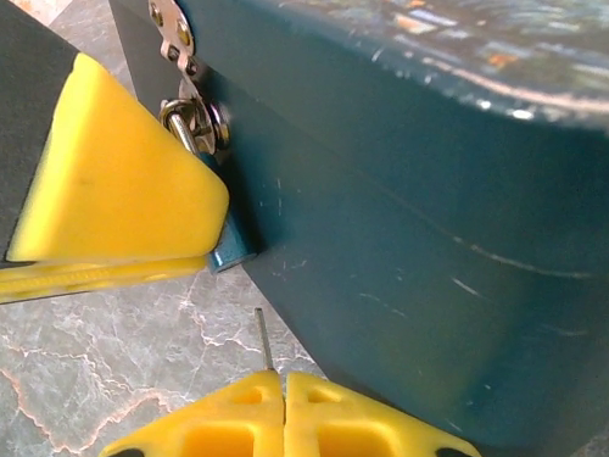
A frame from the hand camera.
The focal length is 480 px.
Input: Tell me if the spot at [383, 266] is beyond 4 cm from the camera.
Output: yes
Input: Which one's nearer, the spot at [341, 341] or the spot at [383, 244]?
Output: spot at [383, 244]
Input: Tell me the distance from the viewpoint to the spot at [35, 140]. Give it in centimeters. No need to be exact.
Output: 7
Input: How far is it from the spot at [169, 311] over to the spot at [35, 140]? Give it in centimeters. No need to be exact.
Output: 16
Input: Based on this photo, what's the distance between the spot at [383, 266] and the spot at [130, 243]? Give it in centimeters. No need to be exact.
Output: 4
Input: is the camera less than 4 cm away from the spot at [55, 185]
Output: no
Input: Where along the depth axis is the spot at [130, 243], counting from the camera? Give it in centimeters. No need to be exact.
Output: 8
